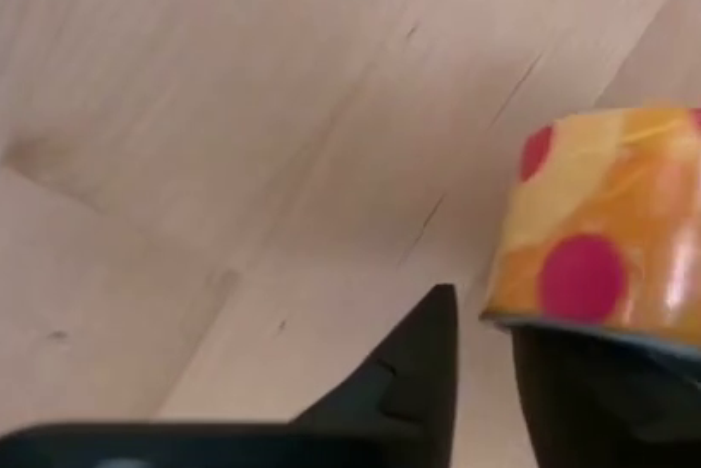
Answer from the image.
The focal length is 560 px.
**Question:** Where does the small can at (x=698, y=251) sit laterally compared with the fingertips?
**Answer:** right: 2.4 cm

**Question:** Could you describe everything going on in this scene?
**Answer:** A black gripper reaches in from the bottom of the view over a pale wooden surface with visible grain and small dark marks. At the right, next to the gripper's fingers, is a rounded, shiny orange and yellow object with pinkish-red dots and a thin rim along its lower edge.

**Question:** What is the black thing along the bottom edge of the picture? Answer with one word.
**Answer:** Gripper

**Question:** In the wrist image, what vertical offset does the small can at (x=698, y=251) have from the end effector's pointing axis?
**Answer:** up: 2.8 cm

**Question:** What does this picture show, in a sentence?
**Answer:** A black gripper is next to a shiny orange and yellow container with pinkish-red dots, above a light wooden surface.

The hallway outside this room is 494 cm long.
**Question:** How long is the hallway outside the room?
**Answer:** 494 cm

